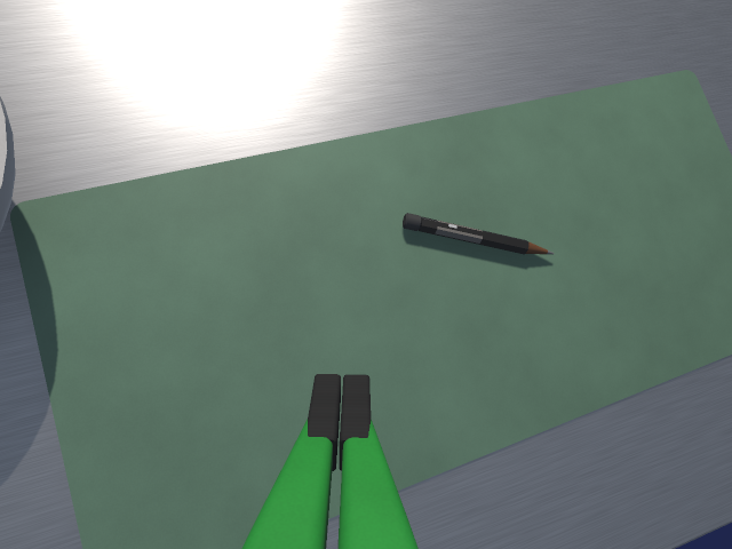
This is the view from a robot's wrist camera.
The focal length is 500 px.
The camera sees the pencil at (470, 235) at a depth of 0.30m.
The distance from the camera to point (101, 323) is 0.25m.
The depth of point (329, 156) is 0.30m.
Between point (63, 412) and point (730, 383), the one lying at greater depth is point (730, 383).
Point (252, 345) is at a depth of 0.27m.
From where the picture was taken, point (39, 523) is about 0.23m away.
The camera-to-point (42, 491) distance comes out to 0.23m.
